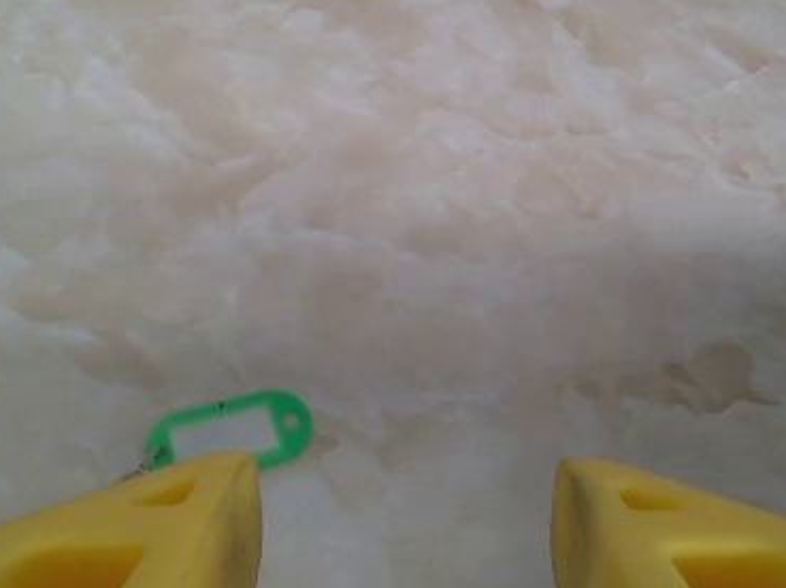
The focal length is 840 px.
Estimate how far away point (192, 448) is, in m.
0.24
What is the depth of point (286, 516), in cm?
23.7
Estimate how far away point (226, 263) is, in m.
0.28
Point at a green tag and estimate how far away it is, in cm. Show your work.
Location: (214, 427)
Endpoints: (152, 429), (312, 429)
Span in the image = 312 - 152 = 160 px
True span: about 4.6 cm
Depth = focal length * true span / span in the image = 840 * 4.6 / 160 = 24.1 cm
